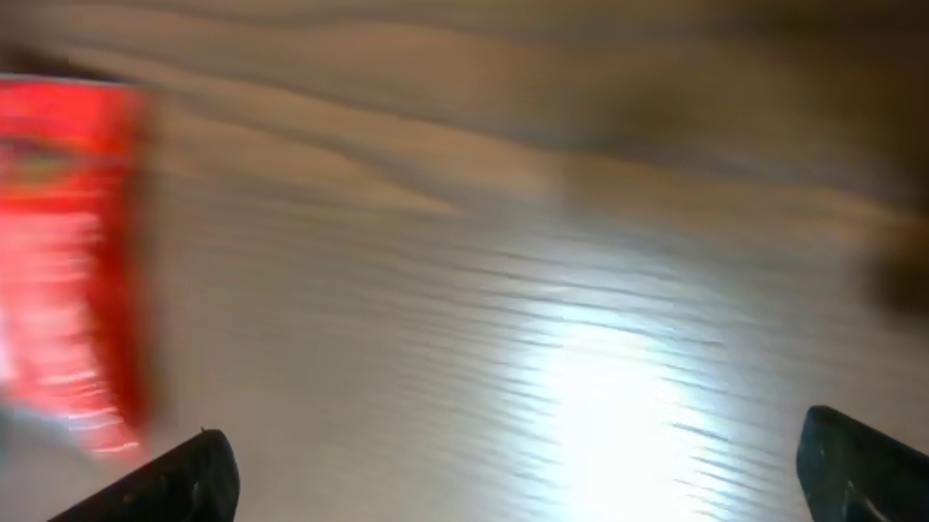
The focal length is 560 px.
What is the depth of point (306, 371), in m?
0.203
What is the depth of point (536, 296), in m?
0.152
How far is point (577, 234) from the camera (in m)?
0.143
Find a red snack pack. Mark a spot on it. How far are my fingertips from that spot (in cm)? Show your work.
Where the fingertips would meet: at (502, 468), depth ≈ 9.5 cm
Red snack pack: at (52, 215), depth ≈ 20.8 cm
Ahead = object depth − fingertip depth = 20.8 − 9.5 = 11.3 cm
Right of the fingertips ≈ -17.0 cm
Down from the fingertips ≈ -5.3 cm
Total distance = √(ahead² + right² + down²) = √(11.3² + (-17.0)² + (-5.3)²) = 21.1 cm
